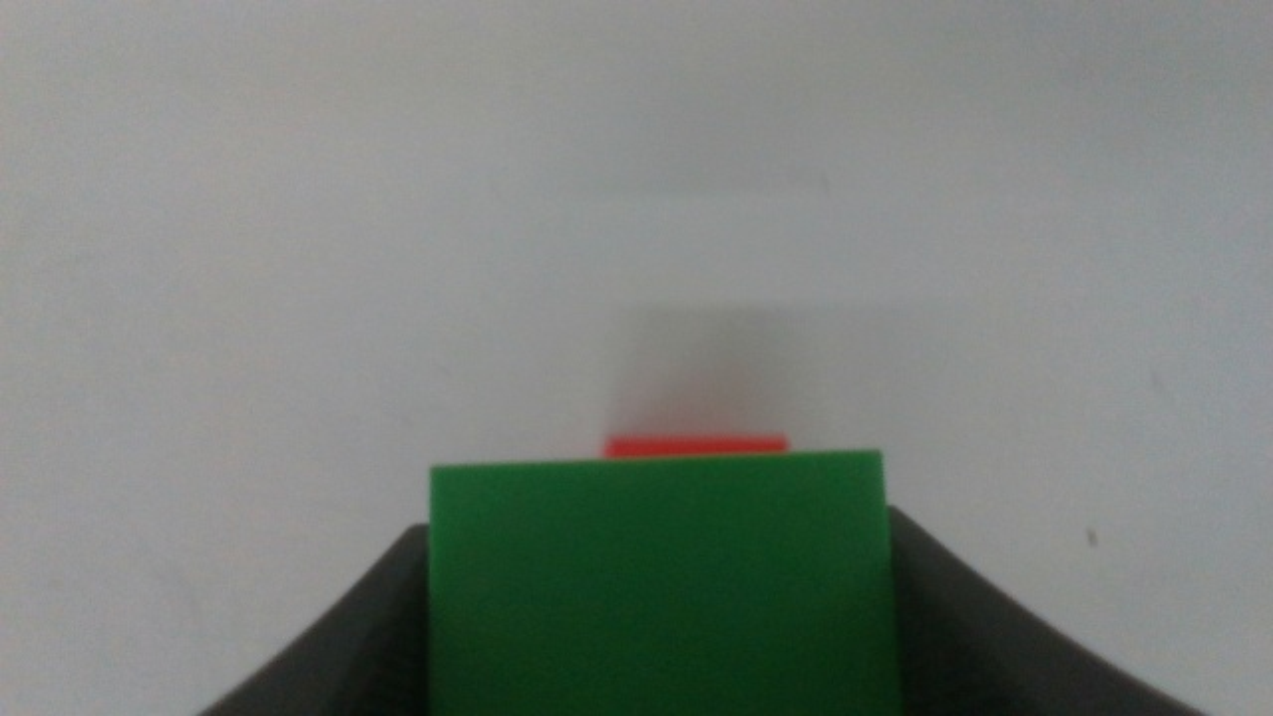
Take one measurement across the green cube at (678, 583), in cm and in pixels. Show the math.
True size ≈ 5.3 cm
Edges: (430, 583), (890, 583)
Apparent size = 890 − 430 = 460 px
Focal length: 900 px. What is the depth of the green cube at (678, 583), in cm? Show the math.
Distance = focal length × true size / apparent size = 900 × 5.3 / 460 = 10.4 cm
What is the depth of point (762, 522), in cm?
10.9
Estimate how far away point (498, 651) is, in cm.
10.5
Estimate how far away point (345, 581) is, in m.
0.281
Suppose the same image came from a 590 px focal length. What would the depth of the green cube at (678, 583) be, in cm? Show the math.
Distance = focal length × true size / apparent size = 590 × 5.3 / 460 = 6.8 cm
